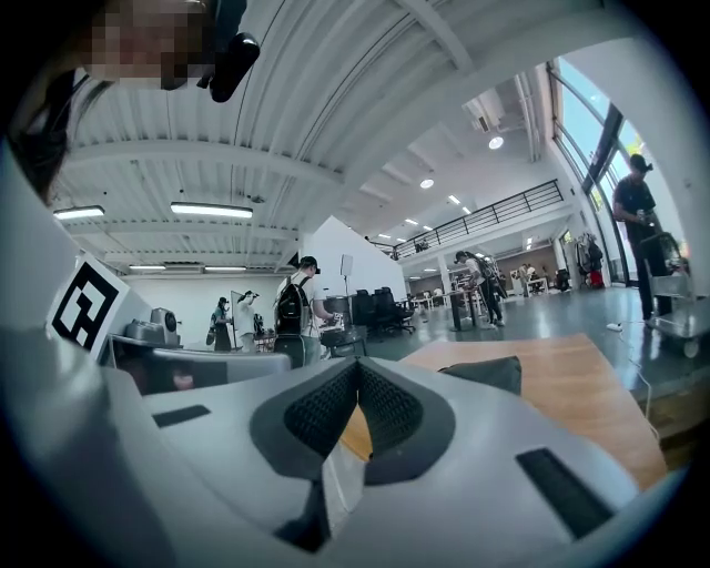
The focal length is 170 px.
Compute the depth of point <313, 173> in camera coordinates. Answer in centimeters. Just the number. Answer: 186.1
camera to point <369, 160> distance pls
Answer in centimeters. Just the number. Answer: 168.4
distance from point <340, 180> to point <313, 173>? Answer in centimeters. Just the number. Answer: 39.4
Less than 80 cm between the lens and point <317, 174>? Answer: no
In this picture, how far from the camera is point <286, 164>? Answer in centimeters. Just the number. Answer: 165.5
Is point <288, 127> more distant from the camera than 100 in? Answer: no
